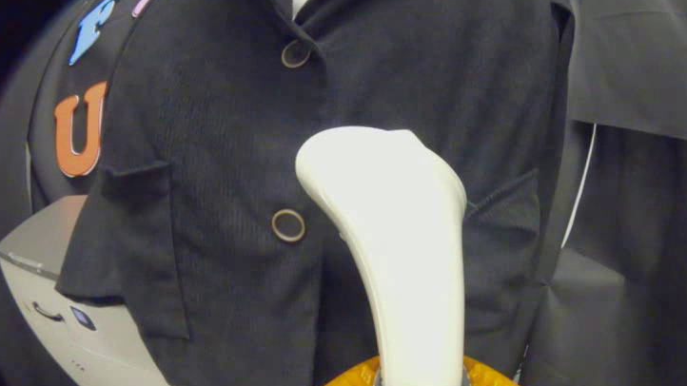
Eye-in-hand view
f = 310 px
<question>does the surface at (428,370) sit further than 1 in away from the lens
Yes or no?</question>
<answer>yes</answer>
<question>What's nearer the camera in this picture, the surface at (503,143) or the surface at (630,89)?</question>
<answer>the surface at (503,143)</answer>
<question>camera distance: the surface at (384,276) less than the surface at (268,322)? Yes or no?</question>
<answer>yes</answer>
